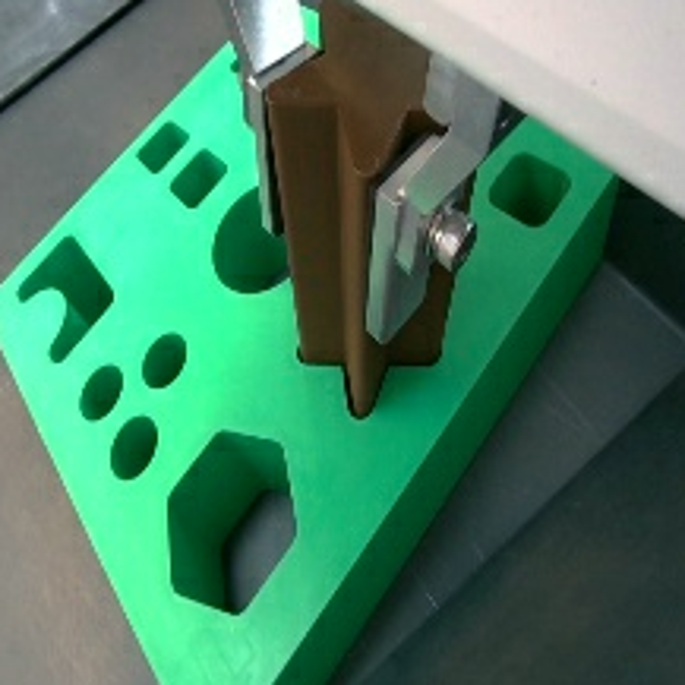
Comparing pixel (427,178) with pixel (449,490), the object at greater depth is pixel (449,490).
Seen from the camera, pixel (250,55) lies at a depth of 12.5 cm.
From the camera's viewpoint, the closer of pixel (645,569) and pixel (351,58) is pixel (351,58).
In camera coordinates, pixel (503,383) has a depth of 20.0 cm.
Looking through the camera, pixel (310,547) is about 16.3 cm away.
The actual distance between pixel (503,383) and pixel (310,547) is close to 9.2 cm.
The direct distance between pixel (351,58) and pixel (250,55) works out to 2.6 cm.
